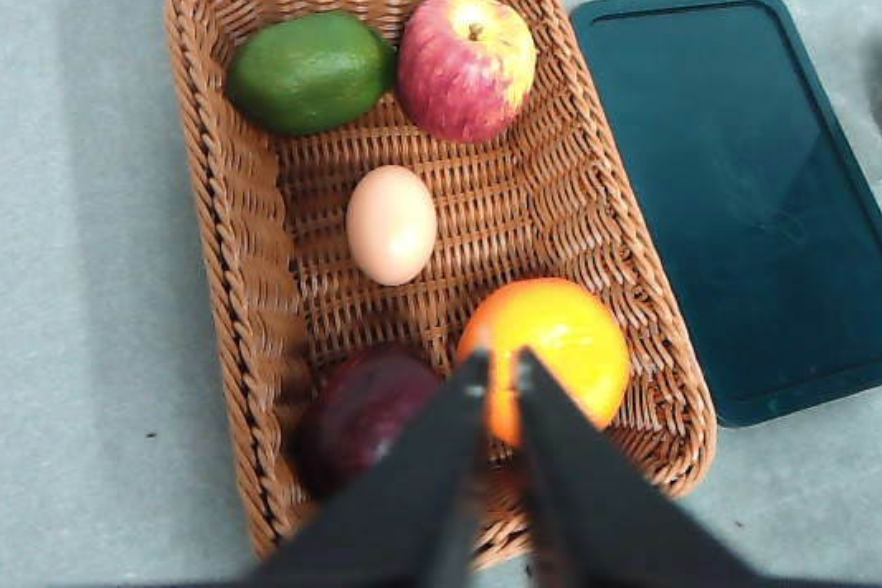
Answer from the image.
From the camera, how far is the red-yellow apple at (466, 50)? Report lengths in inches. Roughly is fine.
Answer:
Approximately 14 in.
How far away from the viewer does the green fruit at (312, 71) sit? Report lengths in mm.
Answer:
The depth is 357 mm.
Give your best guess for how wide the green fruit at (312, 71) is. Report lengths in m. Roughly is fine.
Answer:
Around 0.06 m, I'd say.
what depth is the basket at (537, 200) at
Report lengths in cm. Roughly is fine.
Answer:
41 cm.
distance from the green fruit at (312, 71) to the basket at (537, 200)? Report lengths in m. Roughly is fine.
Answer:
Just about 0.14 m.
